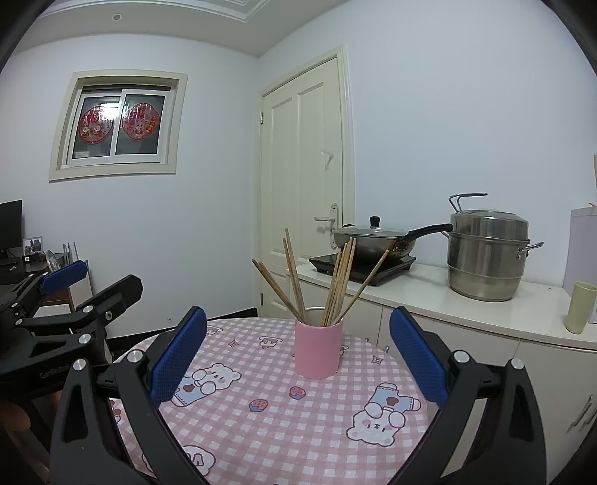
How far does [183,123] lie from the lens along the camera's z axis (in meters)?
1.43

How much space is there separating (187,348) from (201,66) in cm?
216.8

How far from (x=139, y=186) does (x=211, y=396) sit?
1.54 m

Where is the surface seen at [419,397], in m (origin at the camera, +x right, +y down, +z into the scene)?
(0.194, 0.245, 0.267)

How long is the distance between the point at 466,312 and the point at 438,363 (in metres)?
0.51

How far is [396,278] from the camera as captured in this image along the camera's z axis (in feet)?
2.39

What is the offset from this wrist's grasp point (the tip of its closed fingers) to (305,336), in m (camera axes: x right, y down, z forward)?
(0.012, 0.111, 0.215)

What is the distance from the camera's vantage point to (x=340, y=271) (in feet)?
1.37

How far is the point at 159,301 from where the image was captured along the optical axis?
1.46m

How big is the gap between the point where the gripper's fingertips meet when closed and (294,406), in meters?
0.26

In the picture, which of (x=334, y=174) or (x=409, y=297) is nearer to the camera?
(x=409, y=297)

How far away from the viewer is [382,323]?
55.9 centimetres

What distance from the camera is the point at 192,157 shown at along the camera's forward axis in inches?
59.90

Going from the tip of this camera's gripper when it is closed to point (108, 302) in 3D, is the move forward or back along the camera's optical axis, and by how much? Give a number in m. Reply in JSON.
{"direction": "back", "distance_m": 0.033}

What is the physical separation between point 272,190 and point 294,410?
156.9cm

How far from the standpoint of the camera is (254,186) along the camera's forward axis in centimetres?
185.3

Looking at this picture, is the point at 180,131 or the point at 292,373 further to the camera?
the point at 180,131

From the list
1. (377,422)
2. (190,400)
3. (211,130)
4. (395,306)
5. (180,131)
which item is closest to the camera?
(377,422)

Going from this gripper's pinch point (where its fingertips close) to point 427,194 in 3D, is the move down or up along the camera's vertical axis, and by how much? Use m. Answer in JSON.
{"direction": "up", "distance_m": 0.247}

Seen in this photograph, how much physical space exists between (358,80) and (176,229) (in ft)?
5.07

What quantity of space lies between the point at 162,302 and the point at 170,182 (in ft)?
2.91

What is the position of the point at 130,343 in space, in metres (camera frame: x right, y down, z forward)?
(-1.270, 0.764, 1.293)

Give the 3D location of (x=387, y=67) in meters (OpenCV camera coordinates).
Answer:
(0.474, -0.926, 0.884)

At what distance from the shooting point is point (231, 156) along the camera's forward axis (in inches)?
67.66

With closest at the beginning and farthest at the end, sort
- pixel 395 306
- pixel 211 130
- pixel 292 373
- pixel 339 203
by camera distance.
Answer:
1. pixel 292 373
2. pixel 395 306
3. pixel 339 203
4. pixel 211 130

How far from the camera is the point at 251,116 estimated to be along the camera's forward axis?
5.818 feet

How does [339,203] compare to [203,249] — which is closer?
[339,203]
